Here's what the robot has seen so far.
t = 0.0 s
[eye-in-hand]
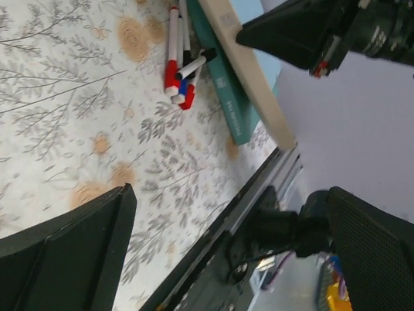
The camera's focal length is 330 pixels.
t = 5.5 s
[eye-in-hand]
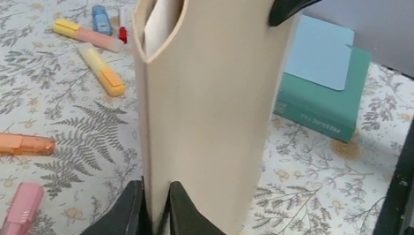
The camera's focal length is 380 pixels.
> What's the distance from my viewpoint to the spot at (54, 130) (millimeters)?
449 millimetres
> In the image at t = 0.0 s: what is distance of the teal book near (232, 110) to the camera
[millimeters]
485 millimetres
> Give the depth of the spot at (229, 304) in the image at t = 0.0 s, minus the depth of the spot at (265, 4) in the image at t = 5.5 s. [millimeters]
194 millimetres
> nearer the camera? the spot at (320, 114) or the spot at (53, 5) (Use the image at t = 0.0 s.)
the spot at (53, 5)
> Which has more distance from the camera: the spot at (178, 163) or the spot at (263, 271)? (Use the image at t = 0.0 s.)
the spot at (263, 271)
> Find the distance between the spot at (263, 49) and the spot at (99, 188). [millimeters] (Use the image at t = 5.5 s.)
241 millimetres
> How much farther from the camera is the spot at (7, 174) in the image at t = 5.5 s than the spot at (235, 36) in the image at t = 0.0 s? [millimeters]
52 millimetres
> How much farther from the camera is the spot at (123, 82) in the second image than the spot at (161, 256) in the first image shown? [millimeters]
191 millimetres
